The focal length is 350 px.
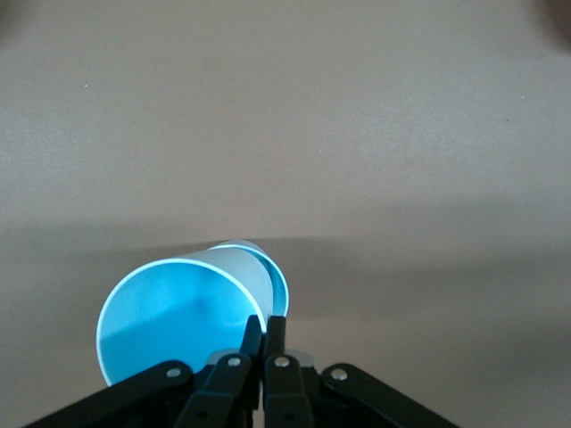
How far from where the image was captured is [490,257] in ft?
1.074

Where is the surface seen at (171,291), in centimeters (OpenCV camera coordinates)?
(-6.6, 4.2, 19.7)

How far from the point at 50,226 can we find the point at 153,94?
143 mm

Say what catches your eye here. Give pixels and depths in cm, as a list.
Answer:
- cup (183,313): 20.7 cm

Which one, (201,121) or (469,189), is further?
(469,189)

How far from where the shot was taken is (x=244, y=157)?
0.982ft

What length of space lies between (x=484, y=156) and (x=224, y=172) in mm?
237

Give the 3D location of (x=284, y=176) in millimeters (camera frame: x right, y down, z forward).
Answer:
(-4, -36, 304)

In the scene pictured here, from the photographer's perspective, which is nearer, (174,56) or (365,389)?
(365,389)

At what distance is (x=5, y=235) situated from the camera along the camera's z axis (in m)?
0.291

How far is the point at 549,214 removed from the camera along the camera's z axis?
328mm

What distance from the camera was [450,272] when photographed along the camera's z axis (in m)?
0.325

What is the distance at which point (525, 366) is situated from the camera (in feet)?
1.125

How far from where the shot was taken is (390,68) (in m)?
0.301

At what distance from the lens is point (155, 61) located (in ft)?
0.938

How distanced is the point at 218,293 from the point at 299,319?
0.364 feet

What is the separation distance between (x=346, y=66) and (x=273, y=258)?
0.589 ft

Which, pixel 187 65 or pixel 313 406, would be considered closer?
pixel 313 406
